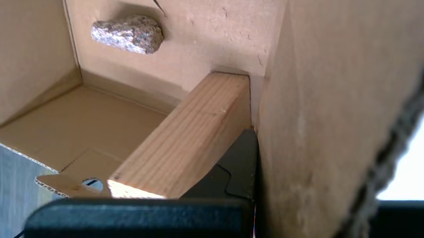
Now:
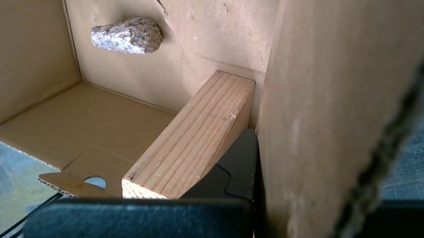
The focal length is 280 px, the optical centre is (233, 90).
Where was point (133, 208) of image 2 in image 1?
on the gripper
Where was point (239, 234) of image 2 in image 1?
on the gripper
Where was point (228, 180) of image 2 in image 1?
on the gripper
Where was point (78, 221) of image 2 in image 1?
on the gripper
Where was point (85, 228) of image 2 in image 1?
on the gripper
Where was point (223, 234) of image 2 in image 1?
on the gripper
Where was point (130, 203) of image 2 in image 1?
on the gripper
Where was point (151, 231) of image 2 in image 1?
on the gripper
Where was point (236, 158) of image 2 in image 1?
on the gripper
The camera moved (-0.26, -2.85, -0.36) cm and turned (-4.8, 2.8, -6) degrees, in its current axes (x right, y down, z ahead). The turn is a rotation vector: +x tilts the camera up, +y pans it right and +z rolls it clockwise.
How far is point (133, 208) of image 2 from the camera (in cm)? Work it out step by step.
In image 1: it moves with the camera, so can't triangulate
Depth by eye ≈ 3.4 cm
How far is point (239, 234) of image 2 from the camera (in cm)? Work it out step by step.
In image 1: it moves with the camera, so can't triangulate
Depth by eye ≈ 3.6 cm
